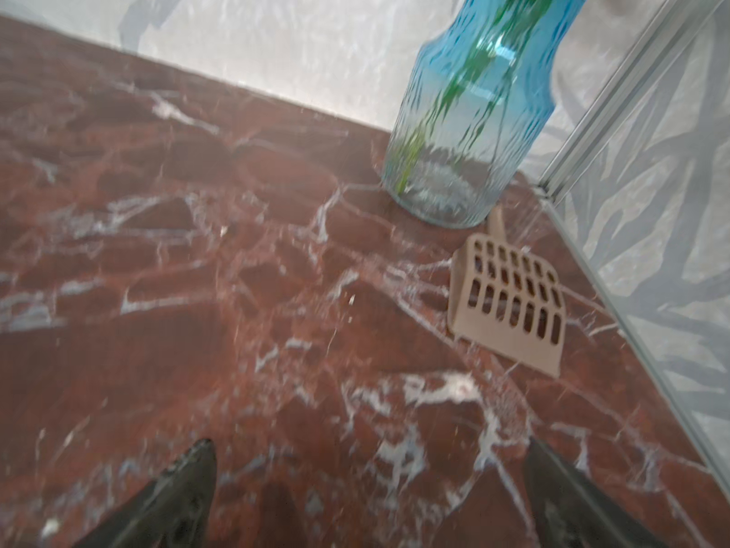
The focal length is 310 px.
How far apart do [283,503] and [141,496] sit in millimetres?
78

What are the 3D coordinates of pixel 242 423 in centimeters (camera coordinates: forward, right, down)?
(14.7, -5.9, 6.7)

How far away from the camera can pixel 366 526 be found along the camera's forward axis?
0.441 ft

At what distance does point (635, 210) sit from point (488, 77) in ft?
0.960

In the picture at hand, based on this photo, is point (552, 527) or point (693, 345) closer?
point (552, 527)

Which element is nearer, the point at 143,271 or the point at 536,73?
the point at 143,271

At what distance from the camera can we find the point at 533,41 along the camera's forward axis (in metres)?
0.218

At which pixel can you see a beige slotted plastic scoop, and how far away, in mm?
(508, 304), 225 mm

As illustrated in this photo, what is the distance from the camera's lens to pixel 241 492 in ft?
0.428

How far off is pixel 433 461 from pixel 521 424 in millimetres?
67

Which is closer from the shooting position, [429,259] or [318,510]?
[318,510]

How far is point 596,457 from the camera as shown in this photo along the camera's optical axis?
18.6 cm

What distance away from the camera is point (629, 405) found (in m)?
0.221

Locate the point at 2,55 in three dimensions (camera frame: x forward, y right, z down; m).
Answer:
(0.284, -0.332, -0.187)

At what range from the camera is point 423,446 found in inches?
6.41

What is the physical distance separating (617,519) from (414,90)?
27.9 centimetres

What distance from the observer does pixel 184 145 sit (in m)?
0.272

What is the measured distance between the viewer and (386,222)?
0.922ft
